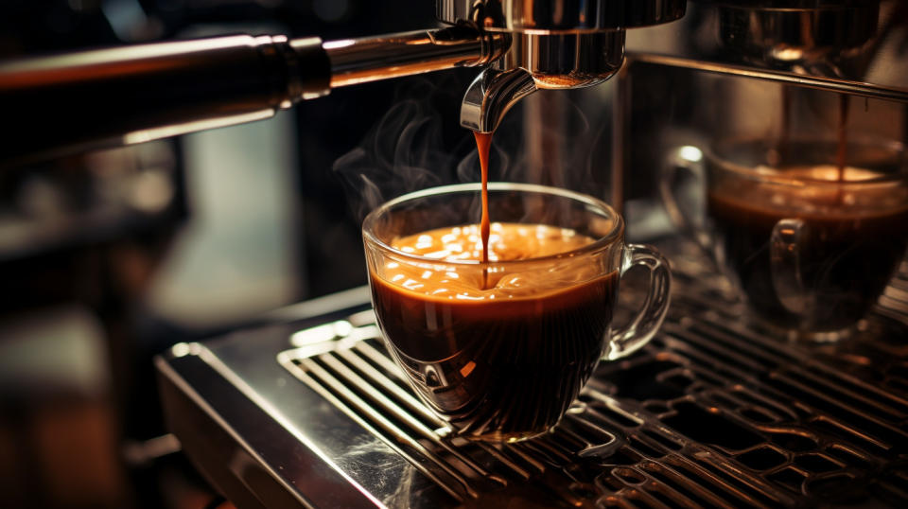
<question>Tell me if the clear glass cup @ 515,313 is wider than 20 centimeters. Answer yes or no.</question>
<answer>No.</answer>
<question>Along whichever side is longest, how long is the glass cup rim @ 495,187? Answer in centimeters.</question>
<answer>Maybe 8.5 centimeters.</answer>
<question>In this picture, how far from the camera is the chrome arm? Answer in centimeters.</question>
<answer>Somewhere near 38.6 centimeters.</answer>
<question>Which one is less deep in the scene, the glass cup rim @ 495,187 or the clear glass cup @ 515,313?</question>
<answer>I'd say the clear glass cup.</answer>
